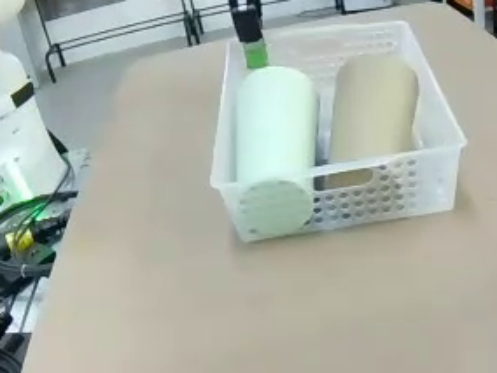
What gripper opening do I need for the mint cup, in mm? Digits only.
70
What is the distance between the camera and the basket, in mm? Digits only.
520
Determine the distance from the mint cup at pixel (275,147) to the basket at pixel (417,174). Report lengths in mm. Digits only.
120
